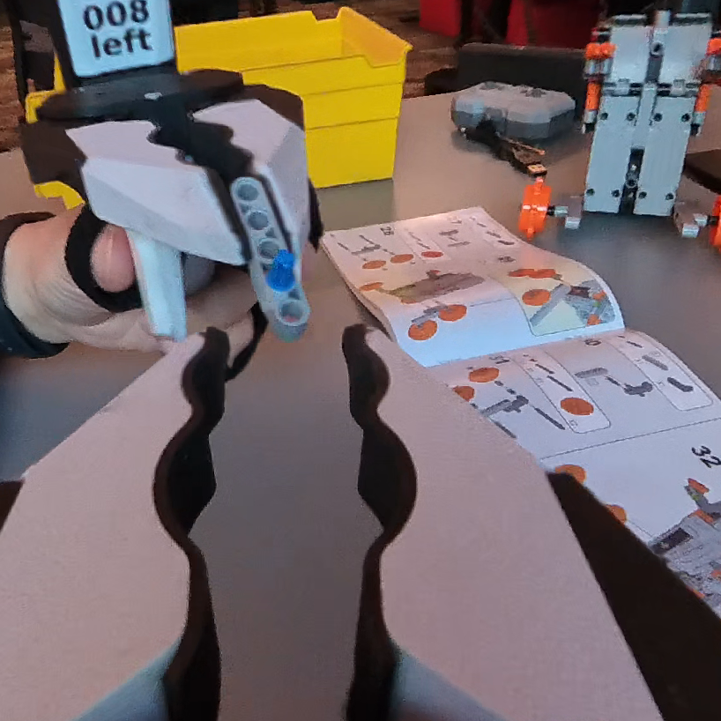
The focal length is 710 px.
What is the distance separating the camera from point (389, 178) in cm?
60.5

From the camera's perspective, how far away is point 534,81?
70.6cm

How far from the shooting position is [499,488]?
9.4 centimetres

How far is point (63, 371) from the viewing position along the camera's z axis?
0.380 meters

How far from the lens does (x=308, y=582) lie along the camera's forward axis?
25.9 centimetres

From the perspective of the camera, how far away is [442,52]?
4.305 meters

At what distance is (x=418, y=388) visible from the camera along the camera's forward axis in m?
0.114

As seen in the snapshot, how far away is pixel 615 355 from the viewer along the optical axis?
36.3 cm
